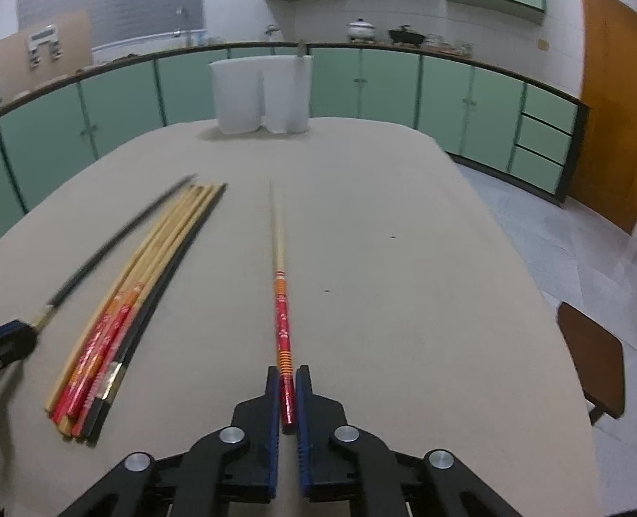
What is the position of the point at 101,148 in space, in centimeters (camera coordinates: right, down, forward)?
(-104.6, -58.9, 117.1)

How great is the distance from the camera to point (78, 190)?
1.032 ft

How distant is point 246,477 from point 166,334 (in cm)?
10.2

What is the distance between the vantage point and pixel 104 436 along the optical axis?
0.299ft

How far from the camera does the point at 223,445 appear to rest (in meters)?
0.066

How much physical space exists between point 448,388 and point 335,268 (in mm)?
95

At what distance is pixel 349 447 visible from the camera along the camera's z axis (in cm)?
6.9

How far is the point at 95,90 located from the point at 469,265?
5.354 feet

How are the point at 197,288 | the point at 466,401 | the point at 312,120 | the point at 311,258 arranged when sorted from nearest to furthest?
the point at 466,401, the point at 197,288, the point at 311,258, the point at 312,120

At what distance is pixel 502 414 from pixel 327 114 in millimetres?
2637

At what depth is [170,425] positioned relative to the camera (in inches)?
3.99

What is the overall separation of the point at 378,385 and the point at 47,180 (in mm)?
1587

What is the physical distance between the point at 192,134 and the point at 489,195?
1666 millimetres

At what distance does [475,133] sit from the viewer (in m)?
1.811

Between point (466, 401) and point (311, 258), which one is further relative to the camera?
point (311, 258)

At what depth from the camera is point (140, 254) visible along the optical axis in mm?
189

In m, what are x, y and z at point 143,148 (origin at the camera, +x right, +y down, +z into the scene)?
(-0.286, -0.195, 0.433)

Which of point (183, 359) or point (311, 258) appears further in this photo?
point (311, 258)

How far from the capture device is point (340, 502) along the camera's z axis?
8.2 cm

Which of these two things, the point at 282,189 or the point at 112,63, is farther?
the point at 112,63

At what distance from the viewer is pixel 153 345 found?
0.438 feet

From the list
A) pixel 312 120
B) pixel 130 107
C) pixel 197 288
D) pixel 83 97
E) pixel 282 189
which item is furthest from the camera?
pixel 130 107

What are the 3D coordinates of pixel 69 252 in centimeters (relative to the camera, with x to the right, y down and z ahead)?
(-21.0, -1.3, 19.9)
